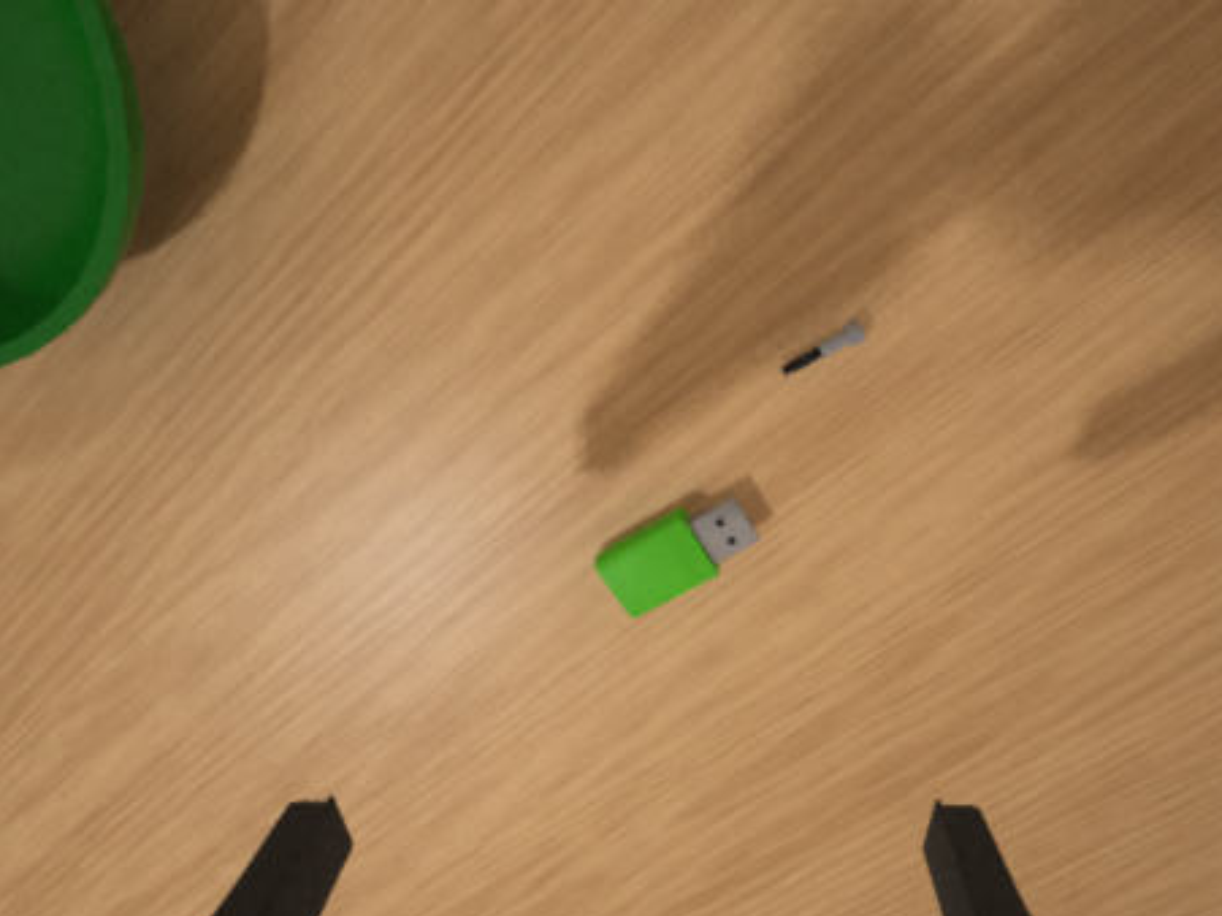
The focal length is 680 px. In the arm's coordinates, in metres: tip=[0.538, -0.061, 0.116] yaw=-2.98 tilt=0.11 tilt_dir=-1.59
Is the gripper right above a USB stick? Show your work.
USB stick: at (676, 554)
Where the gripper would land: (652, 609)
Error right in the picture ≈ 0.005 m
Error up in the picture ≈ 0.014 m
Picture right, in the arm's axes = (cos(yaw), sin(yaw)) = (cos(-2.98), sin(-2.98)) = (-0.987, -0.161)
Picture up, in the arm's axes = (-sin(yaw), cos(yaw)) = (0.161, -0.987)
Move = error right · picture right + error up · picture up = 0.005 · (-0.987, -0.161) + 0.014 · (0.161, -0.987) = (-0.003, -0.015) m
New position = tip + move = (0.538, -0.061) + (-0.003, -0.015) = (0.535, -0.076) m
Length of the move = √((-0.003)² + (-0.015)²) = 0.015 m
Lined up (within 0.02 m)? 0.015 < 0.02, so yes
